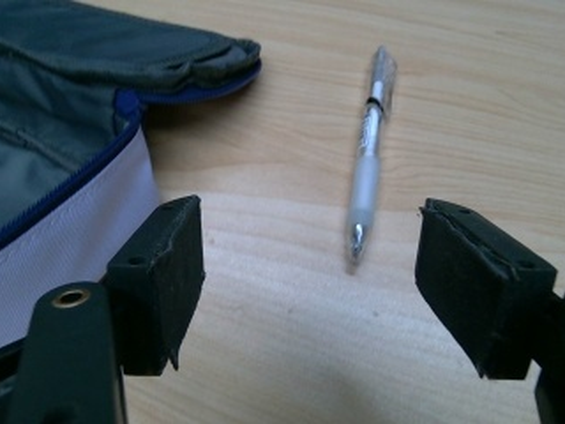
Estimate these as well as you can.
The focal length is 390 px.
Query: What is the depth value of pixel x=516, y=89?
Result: 224 mm
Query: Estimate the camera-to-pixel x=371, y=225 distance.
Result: 162 mm
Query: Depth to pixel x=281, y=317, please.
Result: 150 mm
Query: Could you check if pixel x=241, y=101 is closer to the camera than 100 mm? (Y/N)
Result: N
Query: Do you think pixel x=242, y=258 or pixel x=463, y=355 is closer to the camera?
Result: pixel x=463, y=355
